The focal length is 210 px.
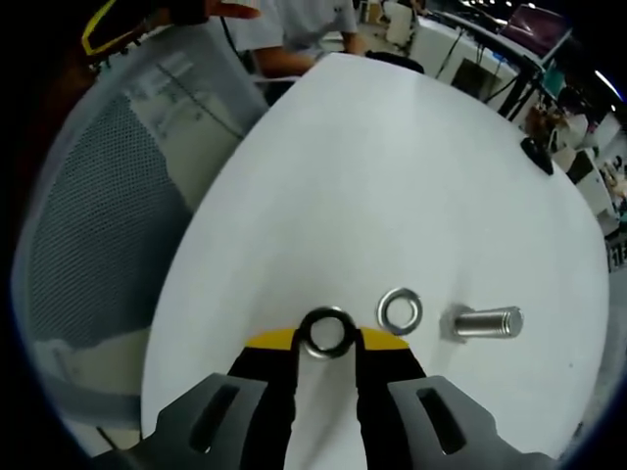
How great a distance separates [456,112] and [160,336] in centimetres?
46.3

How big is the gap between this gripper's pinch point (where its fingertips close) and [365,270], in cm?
5.2

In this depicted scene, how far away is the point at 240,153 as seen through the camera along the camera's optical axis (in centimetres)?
18.7

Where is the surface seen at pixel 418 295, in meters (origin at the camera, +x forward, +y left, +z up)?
(0.139, -0.073, -0.042)

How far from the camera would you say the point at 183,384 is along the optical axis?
110mm

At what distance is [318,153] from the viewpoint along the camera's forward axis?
0.185 metres

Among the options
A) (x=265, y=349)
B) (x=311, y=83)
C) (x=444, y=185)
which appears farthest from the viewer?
(x=311, y=83)

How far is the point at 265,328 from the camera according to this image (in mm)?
131

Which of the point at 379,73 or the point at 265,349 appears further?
the point at 379,73

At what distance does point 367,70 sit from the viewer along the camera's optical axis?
261 mm

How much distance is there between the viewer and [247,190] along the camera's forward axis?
0.170 m

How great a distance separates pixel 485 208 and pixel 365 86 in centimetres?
22.8

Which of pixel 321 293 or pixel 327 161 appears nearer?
pixel 321 293

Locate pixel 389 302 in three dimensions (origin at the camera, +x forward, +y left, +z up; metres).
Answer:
(0.138, -0.048, -0.045)

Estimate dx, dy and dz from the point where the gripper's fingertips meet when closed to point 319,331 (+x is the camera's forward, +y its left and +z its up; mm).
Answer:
(6, 5, -1)

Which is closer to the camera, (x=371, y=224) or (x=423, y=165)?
(x=371, y=224)

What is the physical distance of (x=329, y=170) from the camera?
177 mm

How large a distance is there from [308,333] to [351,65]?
0.400 meters

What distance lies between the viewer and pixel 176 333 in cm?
12.6

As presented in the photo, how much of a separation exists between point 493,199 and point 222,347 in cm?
29.8

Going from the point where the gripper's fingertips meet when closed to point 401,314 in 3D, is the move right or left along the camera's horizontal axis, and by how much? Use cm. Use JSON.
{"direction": "right", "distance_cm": 5.3}

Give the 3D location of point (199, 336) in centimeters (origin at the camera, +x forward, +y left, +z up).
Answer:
(12.7, 9.4, -7.5)

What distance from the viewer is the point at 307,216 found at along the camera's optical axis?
161 mm

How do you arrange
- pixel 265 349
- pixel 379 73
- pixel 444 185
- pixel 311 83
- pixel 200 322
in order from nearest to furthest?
pixel 265 349, pixel 200 322, pixel 444 185, pixel 311 83, pixel 379 73

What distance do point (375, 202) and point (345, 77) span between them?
0.230m

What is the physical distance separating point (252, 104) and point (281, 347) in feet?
0.841

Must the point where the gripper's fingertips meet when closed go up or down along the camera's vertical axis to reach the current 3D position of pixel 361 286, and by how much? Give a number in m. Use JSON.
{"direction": "up", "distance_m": 0.028}
